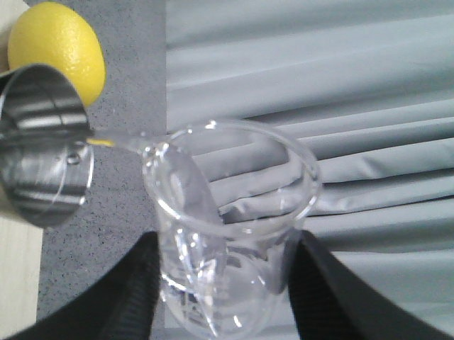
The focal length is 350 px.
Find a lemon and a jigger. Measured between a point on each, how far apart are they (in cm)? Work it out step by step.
Lemon: at (50, 35), depth ≈ 24.0 cm
Jigger: at (45, 173), depth ≈ 11.6 cm
Gap across the image ≈ 11.0 cm
Depth gap = 24.0 − 11.6 = 12.4 cm
Total distance = √(gap across the image² + depth gap²) = √(11.0² + 12.4²) = 16.6 cm
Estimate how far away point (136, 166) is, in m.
0.51
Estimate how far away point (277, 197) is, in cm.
18.2
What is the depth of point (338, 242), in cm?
54.3
